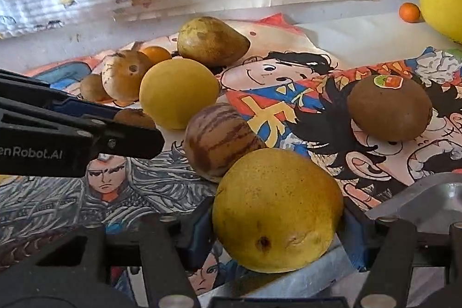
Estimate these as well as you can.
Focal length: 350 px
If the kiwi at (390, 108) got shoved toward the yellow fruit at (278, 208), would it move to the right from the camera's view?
no
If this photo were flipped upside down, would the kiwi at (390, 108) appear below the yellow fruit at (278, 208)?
yes
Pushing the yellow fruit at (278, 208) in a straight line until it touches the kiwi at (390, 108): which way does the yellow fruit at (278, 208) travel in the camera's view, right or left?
right
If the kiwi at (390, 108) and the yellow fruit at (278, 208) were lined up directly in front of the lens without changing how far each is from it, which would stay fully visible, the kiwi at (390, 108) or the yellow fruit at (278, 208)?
the yellow fruit
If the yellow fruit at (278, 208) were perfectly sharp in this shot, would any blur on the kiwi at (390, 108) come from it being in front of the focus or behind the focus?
behind the focus
